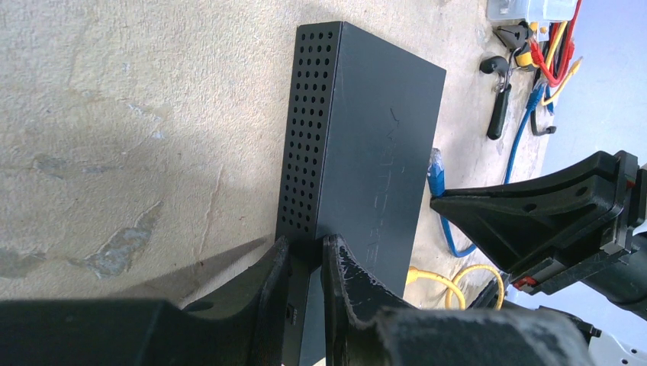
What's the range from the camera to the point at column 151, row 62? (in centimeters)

10.0 centimeters

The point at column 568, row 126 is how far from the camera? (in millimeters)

664 millimeters

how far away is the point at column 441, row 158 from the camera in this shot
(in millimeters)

277 millimeters

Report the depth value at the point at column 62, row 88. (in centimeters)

8.6 centimeters

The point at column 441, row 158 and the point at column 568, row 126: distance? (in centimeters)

56.2 centimeters

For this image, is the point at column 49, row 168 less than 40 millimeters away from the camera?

No

